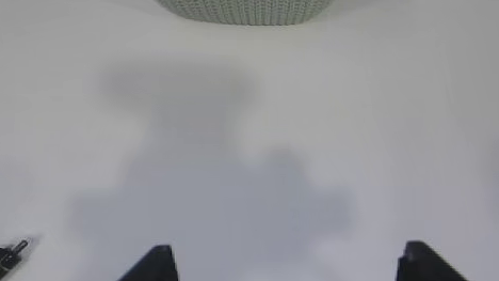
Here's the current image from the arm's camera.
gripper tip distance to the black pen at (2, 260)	24.2 cm.
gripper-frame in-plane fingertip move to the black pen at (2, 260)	Left by 15.7 cm, down by 10.8 cm.
